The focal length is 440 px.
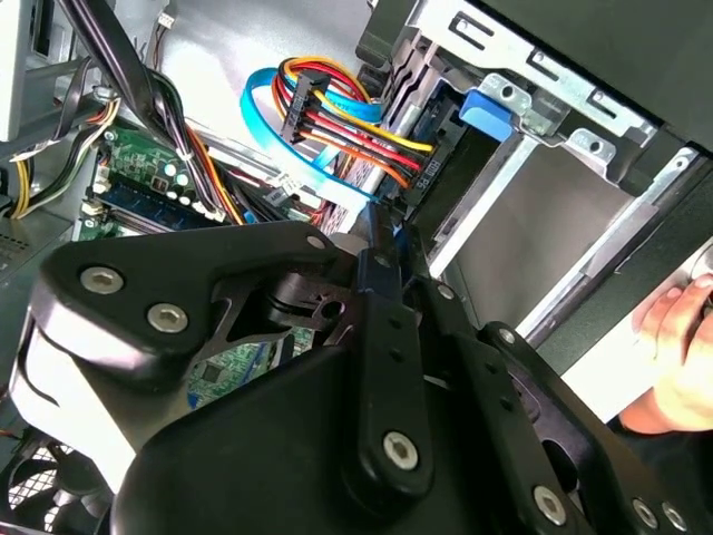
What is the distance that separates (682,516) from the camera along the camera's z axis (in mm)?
83

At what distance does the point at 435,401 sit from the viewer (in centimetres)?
9.0

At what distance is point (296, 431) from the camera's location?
69 millimetres

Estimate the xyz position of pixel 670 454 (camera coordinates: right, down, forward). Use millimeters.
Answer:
(385, 232, 533)

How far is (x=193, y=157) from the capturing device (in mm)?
238

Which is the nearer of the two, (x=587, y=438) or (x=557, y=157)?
(x=587, y=438)

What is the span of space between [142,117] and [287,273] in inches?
6.15

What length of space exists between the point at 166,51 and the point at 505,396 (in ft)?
0.953

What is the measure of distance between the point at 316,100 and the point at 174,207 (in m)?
0.195

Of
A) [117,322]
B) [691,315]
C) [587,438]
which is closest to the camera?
[117,322]

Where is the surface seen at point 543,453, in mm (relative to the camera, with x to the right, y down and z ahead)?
(33, 33, 77)

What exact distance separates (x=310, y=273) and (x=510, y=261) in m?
0.166

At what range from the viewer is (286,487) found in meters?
0.060

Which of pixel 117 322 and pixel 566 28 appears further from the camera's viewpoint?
pixel 566 28

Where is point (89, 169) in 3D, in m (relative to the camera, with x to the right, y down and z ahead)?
(-0.187, -0.067, 0.308)

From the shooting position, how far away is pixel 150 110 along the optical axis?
0.697 feet

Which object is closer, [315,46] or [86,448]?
[86,448]

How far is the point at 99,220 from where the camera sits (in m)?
0.306

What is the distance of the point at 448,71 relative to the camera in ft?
0.480

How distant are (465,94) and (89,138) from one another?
9.87 inches

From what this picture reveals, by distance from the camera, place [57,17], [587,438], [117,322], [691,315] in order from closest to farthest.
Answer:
1. [117,322]
2. [587,438]
3. [57,17]
4. [691,315]

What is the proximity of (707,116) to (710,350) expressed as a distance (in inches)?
11.06

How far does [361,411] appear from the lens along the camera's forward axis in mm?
68
